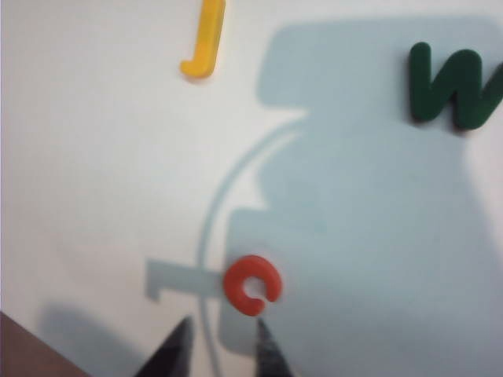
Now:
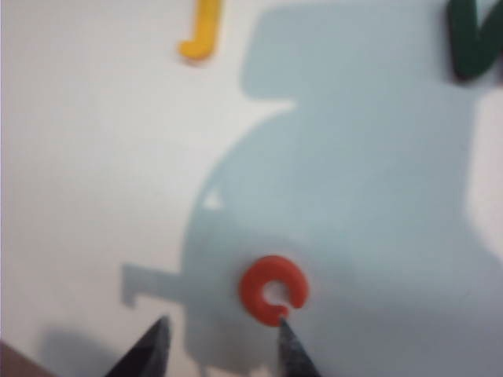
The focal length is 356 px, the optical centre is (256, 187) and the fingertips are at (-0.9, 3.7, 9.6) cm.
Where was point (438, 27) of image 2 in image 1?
[401, 75]
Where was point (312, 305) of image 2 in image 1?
[284, 300]
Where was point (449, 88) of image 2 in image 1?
[405, 128]
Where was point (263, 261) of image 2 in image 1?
[245, 260]
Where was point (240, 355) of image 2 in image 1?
[221, 338]
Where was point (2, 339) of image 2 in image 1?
[3, 311]
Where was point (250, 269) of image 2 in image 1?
[233, 265]
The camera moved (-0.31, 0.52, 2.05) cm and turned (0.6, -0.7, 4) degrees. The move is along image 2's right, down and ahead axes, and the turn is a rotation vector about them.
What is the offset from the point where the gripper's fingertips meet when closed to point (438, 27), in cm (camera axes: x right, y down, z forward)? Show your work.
Same point in image 1: (401, 75)
Lens distortion: small
Corrected for the turn = (401, 75) rotated by (-0.6, 0.7, -4) degrees = (398, 69)
Shift in y = 69 - 27 = 42 px
Pixels from centre = 69 - 187 = -118 px
Depth = (focal length * move down - pixels from centre * move ahead) / shift = (356 * 0.52 - (-118) * 2.05) / 42 = (185.12 - (-241.9)) / 42 = 427.02 / 42 = 10.2 cm
Right of the camera = (x - centre x) * depth / focal length = (438 - 256) * 10.2 / 356 = 5.2 cm
Down from the camera = (y - centre y) * depth / focal length = (27 - 187) * 10.2 / 356 = -4.6 cm
From the fingertips = (right, down, depth) - fingertips = (5.2, -4.6, 10.2) - (-0.9, 3.7, 9.6) = (6.1, -8.3, 0.6) cm
Between the fingers? no
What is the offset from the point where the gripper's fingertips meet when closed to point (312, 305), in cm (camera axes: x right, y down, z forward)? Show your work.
Same point in image 1: (284, 300)
Lens distortion: small
Corrected for the turn = (284, 300) rotated by (-0.6, 0.7, -4) degrees = (296, 302)
Shift in x = 296 - 312 = -16 px
Pixels from centre = 296 - 256 = 40 px
Depth = (focal length * move right - pixels from centre * move ahead) / shift = (356 * (-0.31) - 40 * 2.05) / (-16) = (-110.36 - 82) / (-16) = -192.36 / (-16) = 12.0 cm
Right of the camera = (x - centre x) * depth / focal length = (312 - 256) * 12.0 / 356 = 1.9 cm
Down from the camera = (y - centre y) * depth / focal length = (305 - 187) * 12.0 / 356 = 4.0 cm
From the fingertips = (right, down, depth) - fingertips = (1.9, 4.0, 12.0) - (-0.9, 3.7, 9.6) = (2.8, 0.3, 2.4) cm
Between the fingers? no
